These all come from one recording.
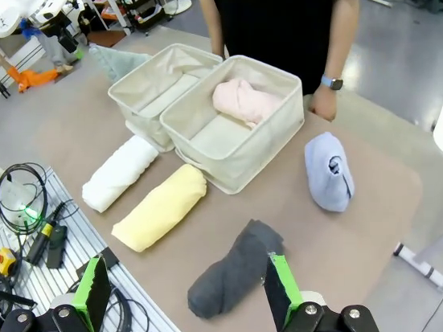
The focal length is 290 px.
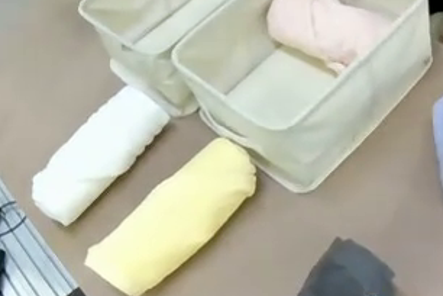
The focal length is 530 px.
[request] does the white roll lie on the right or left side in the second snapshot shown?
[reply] left
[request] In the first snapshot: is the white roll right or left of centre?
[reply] left
